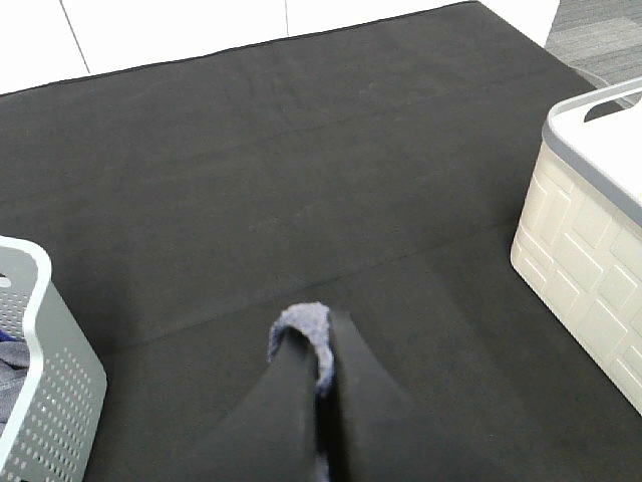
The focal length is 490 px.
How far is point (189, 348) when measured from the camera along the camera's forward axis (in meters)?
0.557

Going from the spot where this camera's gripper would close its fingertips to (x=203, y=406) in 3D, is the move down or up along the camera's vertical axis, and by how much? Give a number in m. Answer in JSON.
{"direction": "down", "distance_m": 0.161}

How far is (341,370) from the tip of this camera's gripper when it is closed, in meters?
0.031

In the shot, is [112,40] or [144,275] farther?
[112,40]

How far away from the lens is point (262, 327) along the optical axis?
1.879 feet

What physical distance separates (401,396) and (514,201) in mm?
671

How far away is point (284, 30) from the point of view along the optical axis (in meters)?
1.057

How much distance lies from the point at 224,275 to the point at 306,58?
0.526 meters

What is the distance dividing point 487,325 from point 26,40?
3.024ft

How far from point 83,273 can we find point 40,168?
0.790 feet

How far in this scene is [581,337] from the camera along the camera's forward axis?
1.774ft

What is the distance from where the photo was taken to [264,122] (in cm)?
83.7

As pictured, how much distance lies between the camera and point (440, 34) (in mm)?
1018

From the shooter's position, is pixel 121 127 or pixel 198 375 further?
pixel 121 127

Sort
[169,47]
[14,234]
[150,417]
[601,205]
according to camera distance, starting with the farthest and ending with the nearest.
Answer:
[169,47] → [14,234] → [150,417] → [601,205]

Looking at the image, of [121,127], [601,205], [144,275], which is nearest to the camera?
[601,205]

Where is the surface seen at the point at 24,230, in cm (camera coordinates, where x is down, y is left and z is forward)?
(1.6, 40.3, 68.4)

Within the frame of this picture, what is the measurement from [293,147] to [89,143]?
331mm

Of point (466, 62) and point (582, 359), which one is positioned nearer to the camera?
point (582, 359)

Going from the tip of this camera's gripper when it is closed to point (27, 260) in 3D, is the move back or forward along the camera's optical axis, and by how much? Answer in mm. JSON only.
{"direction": "forward", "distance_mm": 300}

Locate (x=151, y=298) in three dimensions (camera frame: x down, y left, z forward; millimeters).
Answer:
(97, 203, 604)

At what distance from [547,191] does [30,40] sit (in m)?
0.914

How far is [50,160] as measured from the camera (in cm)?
78.2

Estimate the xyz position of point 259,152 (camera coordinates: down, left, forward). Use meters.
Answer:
(-0.106, 0.095, 0.784)

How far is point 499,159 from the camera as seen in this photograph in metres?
0.759

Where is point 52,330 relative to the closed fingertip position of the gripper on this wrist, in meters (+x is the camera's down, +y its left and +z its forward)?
(0.059, 0.216, 0.285)

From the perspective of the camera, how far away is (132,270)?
2.074 ft
